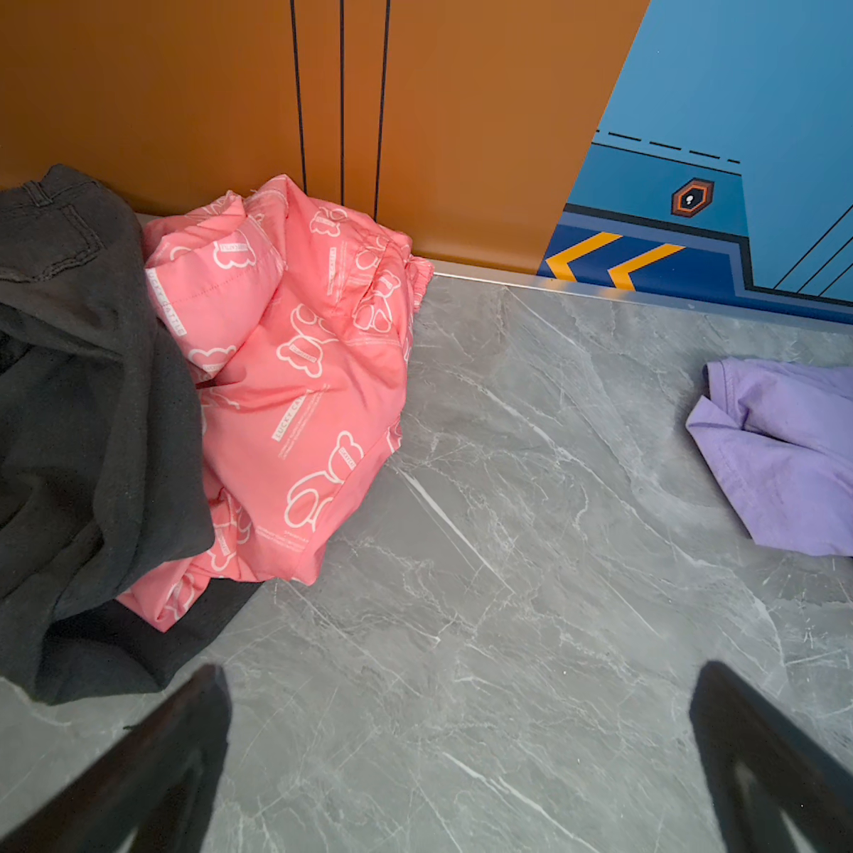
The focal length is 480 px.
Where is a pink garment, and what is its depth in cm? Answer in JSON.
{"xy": [286, 286], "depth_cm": 36.8}
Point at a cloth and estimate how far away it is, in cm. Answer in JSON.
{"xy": [817, 454], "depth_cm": 45.4}
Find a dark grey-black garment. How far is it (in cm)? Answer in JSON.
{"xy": [1, 490], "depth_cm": 26.2}
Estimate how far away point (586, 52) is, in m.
0.406
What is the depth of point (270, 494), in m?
0.303
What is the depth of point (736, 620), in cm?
41.7
